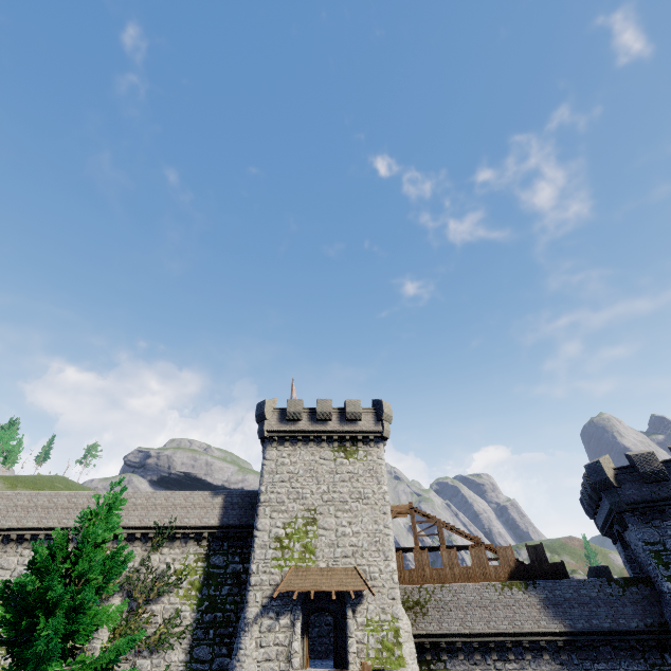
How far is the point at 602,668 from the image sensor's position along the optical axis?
64.5ft

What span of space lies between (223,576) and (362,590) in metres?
10.3

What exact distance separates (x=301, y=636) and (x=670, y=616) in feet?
70.8

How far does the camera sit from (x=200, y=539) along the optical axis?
1010 inches

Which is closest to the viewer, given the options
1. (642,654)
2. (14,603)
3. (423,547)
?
(14,603)

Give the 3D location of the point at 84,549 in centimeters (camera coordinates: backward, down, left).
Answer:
(-869, 567, 651)

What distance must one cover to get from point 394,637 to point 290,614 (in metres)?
6.44

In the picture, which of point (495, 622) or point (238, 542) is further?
point (238, 542)

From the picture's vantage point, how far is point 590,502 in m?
27.3

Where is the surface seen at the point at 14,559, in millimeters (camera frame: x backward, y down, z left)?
(-24302, 16548, 23271)

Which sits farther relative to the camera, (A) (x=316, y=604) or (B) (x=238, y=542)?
(B) (x=238, y=542)

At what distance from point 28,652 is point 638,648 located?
30.2 m

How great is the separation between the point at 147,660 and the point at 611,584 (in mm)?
29963

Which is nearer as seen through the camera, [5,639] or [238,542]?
[5,639]

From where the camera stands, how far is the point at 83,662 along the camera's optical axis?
8077mm

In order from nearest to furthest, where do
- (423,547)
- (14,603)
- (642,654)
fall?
(14,603) < (642,654) < (423,547)

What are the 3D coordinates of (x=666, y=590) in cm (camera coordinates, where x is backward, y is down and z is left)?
(-1963, 1517, -1936)

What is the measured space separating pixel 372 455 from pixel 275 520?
8.71 m

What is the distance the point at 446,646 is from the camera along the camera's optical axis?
2165 cm

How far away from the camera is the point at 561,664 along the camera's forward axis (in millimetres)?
20105

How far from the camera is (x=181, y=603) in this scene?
75.8 feet

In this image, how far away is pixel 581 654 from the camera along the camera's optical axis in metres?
20.1

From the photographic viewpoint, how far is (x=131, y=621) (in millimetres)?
22096
